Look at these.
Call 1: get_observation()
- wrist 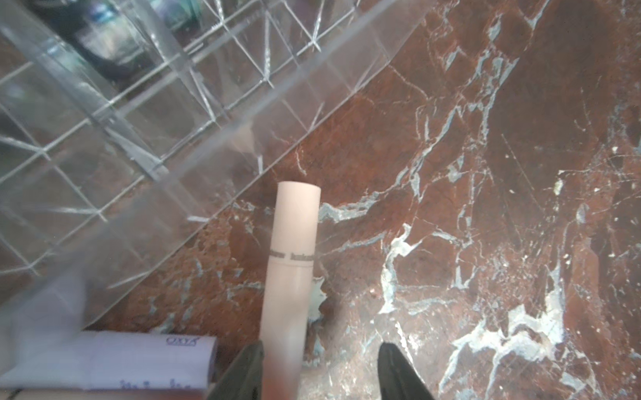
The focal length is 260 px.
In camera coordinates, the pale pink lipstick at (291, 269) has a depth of ten centimetres.
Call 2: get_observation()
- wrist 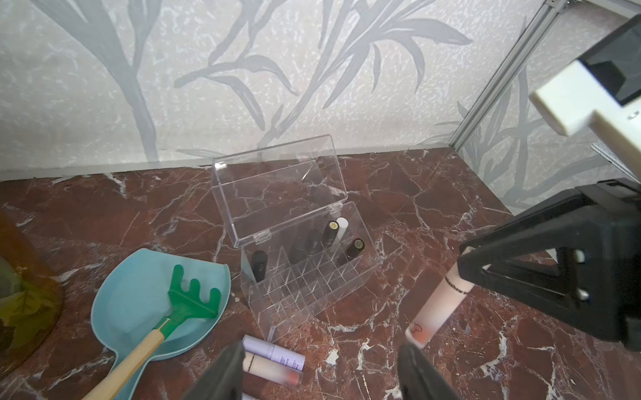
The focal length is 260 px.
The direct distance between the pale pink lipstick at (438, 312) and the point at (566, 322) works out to seven centimetres.
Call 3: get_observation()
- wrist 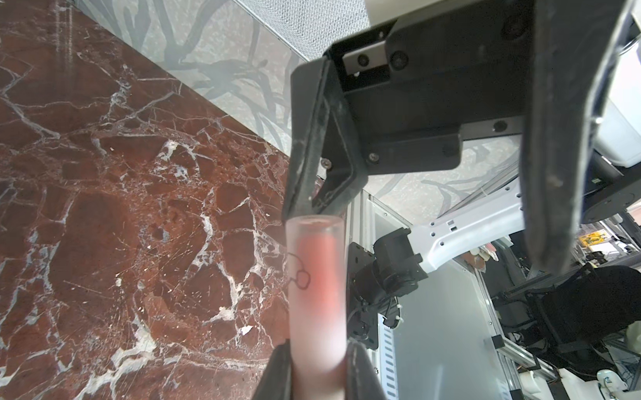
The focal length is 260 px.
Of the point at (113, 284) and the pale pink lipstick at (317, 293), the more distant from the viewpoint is the point at (113, 284).
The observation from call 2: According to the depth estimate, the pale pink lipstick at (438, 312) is twenty centimetres from the camera.
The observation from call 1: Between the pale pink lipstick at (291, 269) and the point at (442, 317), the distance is eight centimetres.
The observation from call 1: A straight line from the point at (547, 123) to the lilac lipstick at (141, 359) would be twenty-three centimetres long.
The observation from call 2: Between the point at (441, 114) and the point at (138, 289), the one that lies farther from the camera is the point at (441, 114).
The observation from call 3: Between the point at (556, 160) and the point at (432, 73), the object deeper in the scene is the point at (432, 73).
